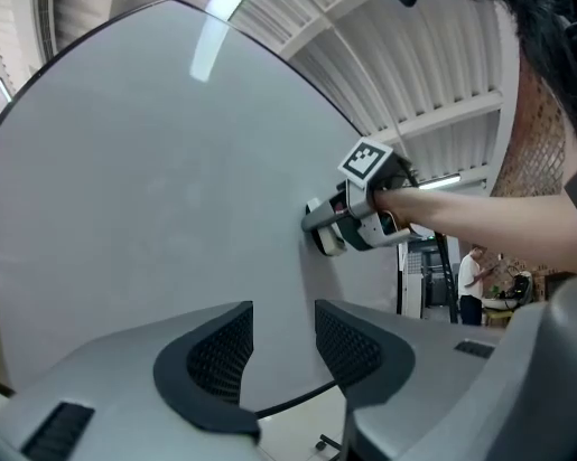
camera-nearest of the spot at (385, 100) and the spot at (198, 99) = the spot at (198, 99)
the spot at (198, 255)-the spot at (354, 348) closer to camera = the spot at (354, 348)
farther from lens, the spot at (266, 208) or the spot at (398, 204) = the spot at (266, 208)
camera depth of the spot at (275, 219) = 29.0 centimeters
